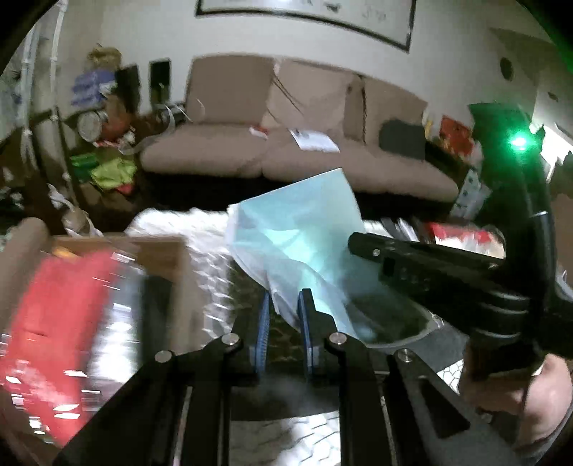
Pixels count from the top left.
**Question:** What's the camera's distance to point (173, 250) in mm? Reply in plain English.
**Answer:** Roughly 257 mm from the viewpoint.

**Question:** Which of these is closer to the viewer: point (370, 229) or point (423, 211)? Reply in plain English.
**Answer:** Looks like point (370, 229).

**Question:** When you look at this picture and think about how far things are from the camera, which would you say is nearer, point (137, 143) or point (136, 208)? Reply in plain English.
**Answer:** Point (137, 143) is in front.

**Question:** Assess if point (243, 157) is at a larger distance from the camera than point (224, 94).
**Answer:** no

**Question:** how far is it point (136, 208) to point (370, 229)
(in mm) Reply in plain English.
**Answer:** Roughly 1244 mm in a straight line.

